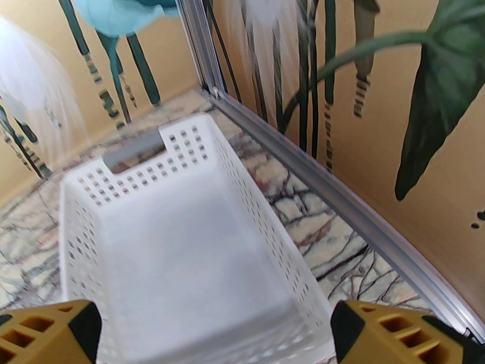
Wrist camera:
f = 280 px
**Question:** do i go right to grab the white basket near (x=197, y=281)? Yes or no?
**Answer:** No.

**Question:** Please tell me the depth of the white basket near (x=197, y=281) as seen from the camera. (in m) A rough figure will do.
**Answer:** 0.28 m.

